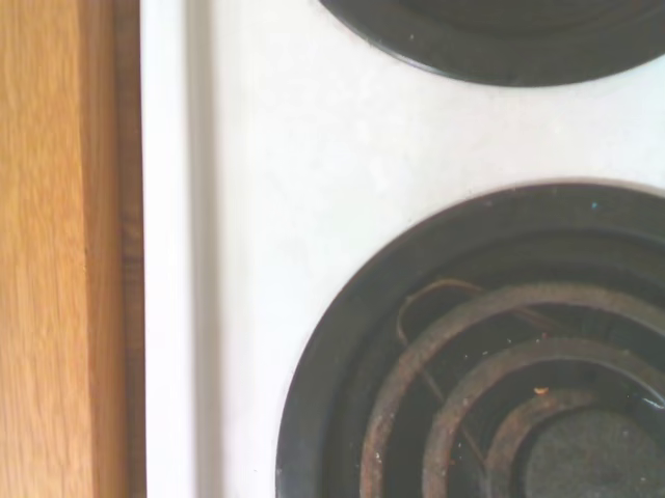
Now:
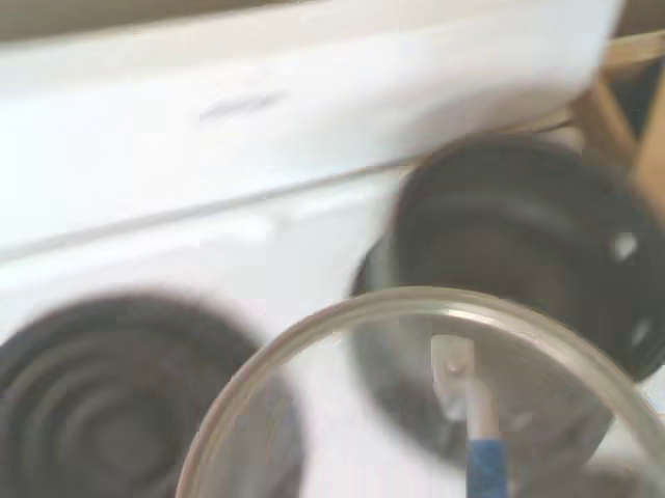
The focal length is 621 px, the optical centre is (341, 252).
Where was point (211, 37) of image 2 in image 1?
out of view
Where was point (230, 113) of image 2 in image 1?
out of view
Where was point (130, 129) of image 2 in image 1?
out of view
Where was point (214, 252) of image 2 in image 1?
out of view
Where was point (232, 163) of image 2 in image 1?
out of view
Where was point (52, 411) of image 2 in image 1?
out of view
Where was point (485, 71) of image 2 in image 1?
out of view
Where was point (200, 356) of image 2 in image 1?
out of view
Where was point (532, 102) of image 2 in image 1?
out of view
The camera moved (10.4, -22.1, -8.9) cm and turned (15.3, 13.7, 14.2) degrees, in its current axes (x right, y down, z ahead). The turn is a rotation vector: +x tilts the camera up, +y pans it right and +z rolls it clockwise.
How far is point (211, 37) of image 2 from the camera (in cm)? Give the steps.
In image 1: out of view, so can't triangulate
Depth ≈ 30.4 cm
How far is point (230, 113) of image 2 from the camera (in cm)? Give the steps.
In image 1: out of view, so can't triangulate
Depth ≈ 33.7 cm
